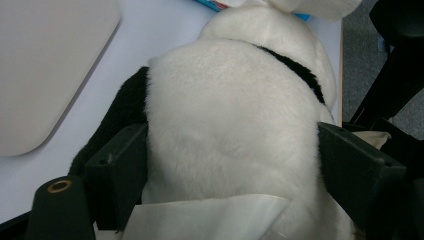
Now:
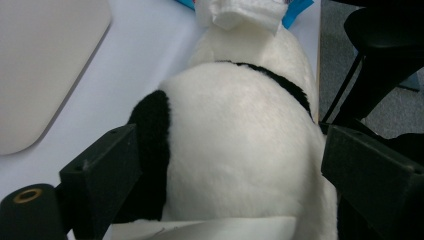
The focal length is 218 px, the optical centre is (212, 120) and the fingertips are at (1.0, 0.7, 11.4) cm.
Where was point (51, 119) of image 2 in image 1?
[58, 121]
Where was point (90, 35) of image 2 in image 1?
[98, 34]
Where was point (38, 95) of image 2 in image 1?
[43, 96]
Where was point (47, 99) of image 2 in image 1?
[53, 100]
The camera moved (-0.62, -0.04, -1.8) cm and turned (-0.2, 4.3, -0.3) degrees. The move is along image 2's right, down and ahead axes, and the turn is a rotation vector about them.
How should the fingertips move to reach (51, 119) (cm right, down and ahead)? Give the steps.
In image 1: (58, 121)
Lens distortion: small
Corrected for the turn = (58, 121) rotated by (0.2, -4.3, 0.3) degrees = (32, 119)
Parallax in x = 32 - 51 = -19 px
Pixels from centre = 32 - 212 = -180 px
Depth = (focal length × move right - pixels from centre × move ahead) / parallax = (218 × (-0.62) - (-180) × (-1.8)) / (-19) = (-135.16 - 324) / (-19) = -459.16 / (-19) = 24.2 cm
Right of the camera ≈ -18.1 cm
Down from the camera ≈ -0.1 cm
From the fingertips = (right, down, depth) - fingertips = (-18.1, -0.1, 24.2) - (1.0, 0.7, 11.4) = (-19.1, -0.8, 12.8) cm
Is that point where the fingertips would close? no
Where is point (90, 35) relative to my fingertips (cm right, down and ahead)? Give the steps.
In image 1: (98, 34)
Lens distortion: small, but there's too little parallax to triangulate reliably
Estimated depth ≈ 27.8 cm
Right of the camera ≈ -15.7 cm
Down from the camera ≈ -10.9 cm
From the fingertips = (right, down, depth) - fingertips = (-15.7, -10.9, 27.8) - (1.0, 0.7, 11.4) = (-16.7, -11.6, 16.4) cm
Is that point where the fingertips would close? no
